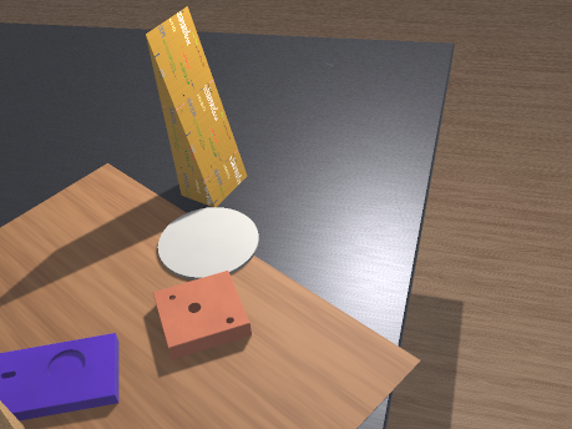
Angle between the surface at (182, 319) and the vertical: 90 degrees
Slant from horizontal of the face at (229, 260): 0 degrees
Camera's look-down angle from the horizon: 41 degrees
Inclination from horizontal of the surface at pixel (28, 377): 0 degrees
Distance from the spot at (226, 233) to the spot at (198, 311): 4 inches
